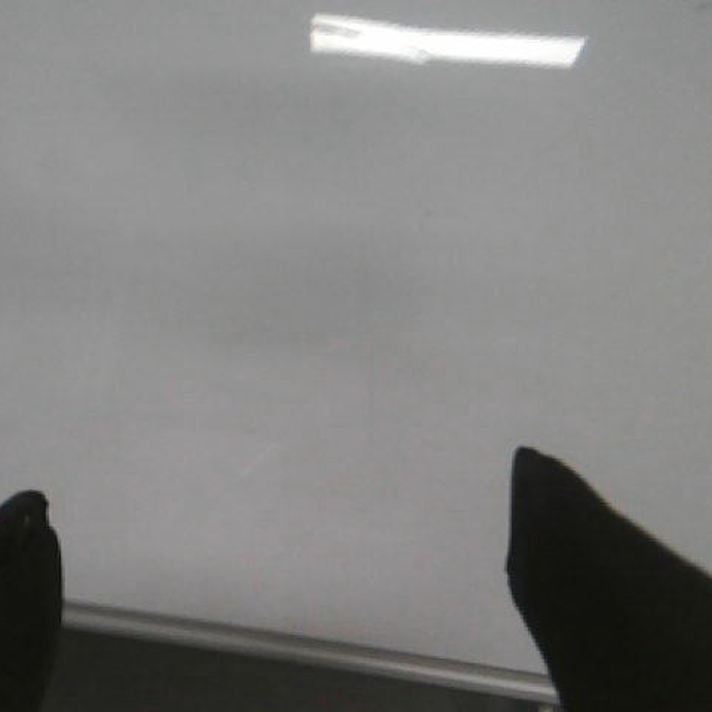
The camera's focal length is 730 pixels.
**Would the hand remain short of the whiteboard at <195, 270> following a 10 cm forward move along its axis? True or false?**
True.

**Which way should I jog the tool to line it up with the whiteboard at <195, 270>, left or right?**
left

